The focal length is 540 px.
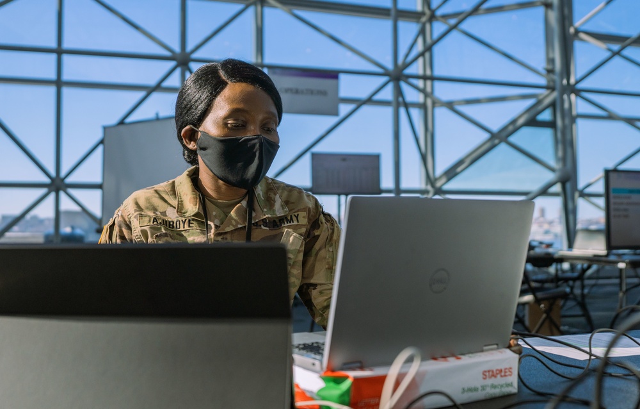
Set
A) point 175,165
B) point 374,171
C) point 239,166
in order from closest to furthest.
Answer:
point 239,166
point 175,165
point 374,171

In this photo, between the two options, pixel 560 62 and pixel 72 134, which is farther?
pixel 560 62

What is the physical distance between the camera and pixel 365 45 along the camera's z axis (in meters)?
6.35

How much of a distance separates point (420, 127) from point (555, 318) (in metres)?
3.16

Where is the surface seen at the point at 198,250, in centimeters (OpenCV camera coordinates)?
(-12, 4, 52)

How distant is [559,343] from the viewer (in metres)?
1.15

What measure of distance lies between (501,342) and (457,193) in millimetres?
5942

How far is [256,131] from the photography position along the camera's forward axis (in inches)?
52.1

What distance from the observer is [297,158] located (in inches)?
236

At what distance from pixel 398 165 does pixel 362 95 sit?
0.90 m

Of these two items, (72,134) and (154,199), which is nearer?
(154,199)

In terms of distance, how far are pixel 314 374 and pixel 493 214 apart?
0.32m

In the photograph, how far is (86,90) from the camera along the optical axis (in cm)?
551

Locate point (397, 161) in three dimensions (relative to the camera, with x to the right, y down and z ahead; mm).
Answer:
(881, -493, 6145)

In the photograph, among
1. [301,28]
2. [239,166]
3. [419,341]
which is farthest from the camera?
[301,28]

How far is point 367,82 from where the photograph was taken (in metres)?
6.19

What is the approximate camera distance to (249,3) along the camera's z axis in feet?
19.3

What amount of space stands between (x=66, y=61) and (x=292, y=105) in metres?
2.32

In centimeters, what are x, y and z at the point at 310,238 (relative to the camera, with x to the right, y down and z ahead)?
(-2, 9, 143)

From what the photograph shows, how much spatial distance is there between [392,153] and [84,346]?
19.0ft

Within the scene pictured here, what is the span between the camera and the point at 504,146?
6.74 metres

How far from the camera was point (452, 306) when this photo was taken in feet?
2.36

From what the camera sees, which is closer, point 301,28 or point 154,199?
point 154,199
